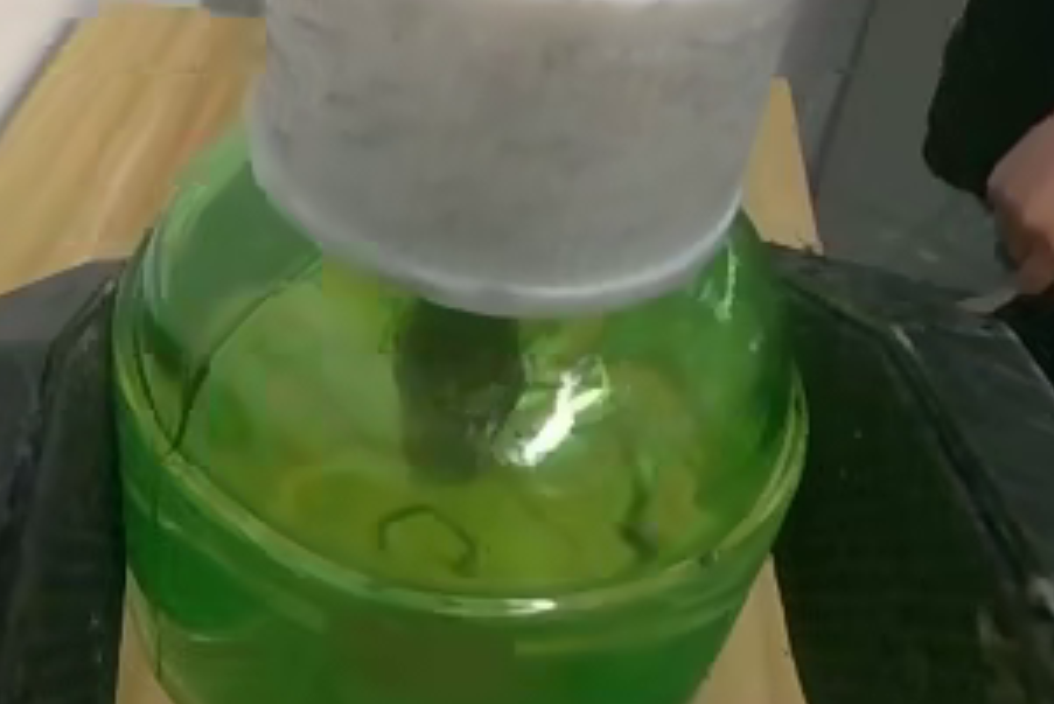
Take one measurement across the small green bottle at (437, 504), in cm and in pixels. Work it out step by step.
Physical size ≈ 3.6 cm
Opposite edges: (120, 450), (762, 561)
Size in pixels = √((762 - 120)² + (561 - 450)²) = 652 px
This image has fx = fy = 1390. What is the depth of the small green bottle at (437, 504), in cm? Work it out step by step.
Distance = focal length · physical size / size in pixels = 1390 · 3.6 / 652 = 7.7 cm
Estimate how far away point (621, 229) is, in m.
0.065
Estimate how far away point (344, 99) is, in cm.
6.3
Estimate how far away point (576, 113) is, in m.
0.061
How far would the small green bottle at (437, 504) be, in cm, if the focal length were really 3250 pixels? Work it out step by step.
Distance = focal length · physical size / size in pixels = 3250 · 3.6 / 652 = 17.9 cm
